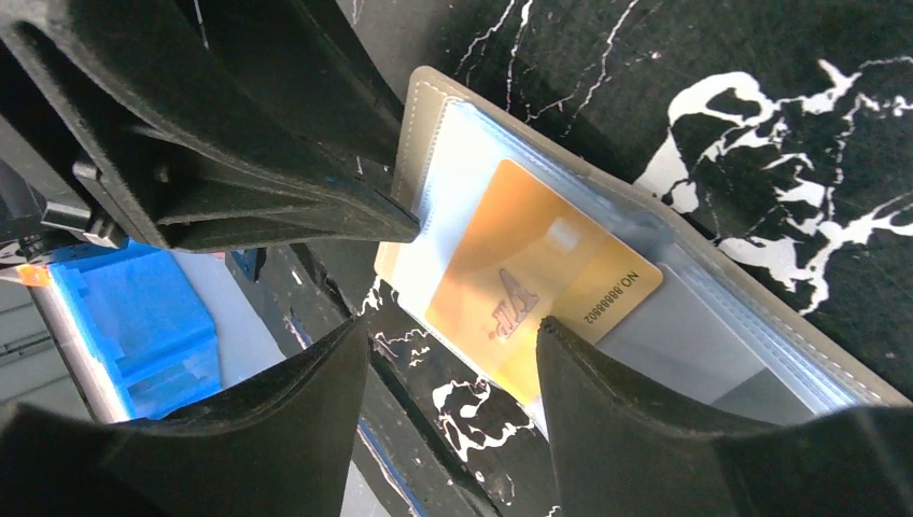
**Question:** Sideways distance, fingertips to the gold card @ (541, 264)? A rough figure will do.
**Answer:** 3 cm right.

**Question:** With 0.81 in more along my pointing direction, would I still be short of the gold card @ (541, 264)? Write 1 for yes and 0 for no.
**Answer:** 0

